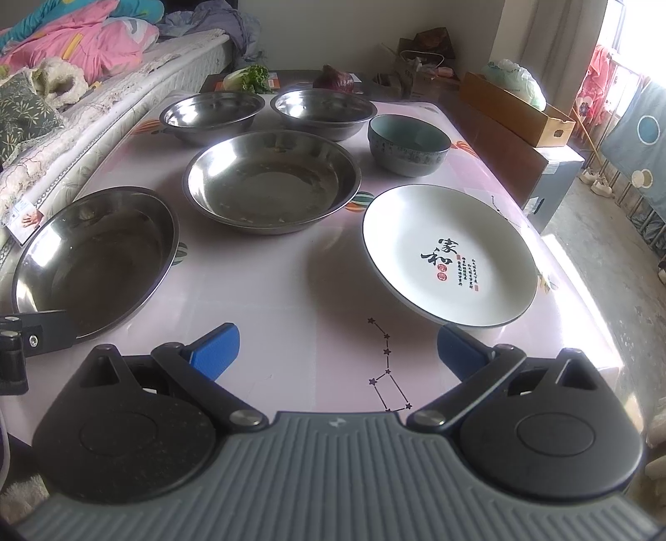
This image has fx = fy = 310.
the steel pans at (273, 181) or the surface at (461, 291) nearer to camera
surface at (461, 291)
Can you tell how far the pink patterned table at (291, 291) is from the camera? Give it in inches. Digits only.
10.5
Who's closer to the camera, the white printed ceramic plate at (450, 254) or the surface at (168, 309)?
surface at (168, 309)
